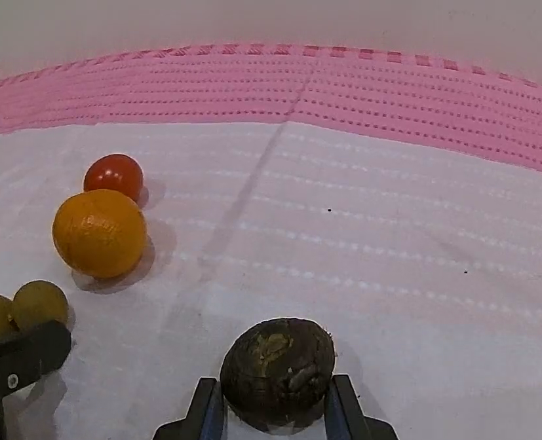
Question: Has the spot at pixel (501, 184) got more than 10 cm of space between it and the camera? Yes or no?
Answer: yes

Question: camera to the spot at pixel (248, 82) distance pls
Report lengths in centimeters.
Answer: About 31.2 cm.

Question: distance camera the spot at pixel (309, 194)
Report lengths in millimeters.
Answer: The spot at pixel (309, 194) sits about 199 mm away.

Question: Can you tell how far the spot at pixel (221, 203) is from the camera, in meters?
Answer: Close to 0.198 m.

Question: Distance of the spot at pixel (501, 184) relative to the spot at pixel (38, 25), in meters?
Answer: I'd say 0.510 m.

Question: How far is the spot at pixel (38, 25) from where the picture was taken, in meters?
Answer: Maybe 0.399 m.

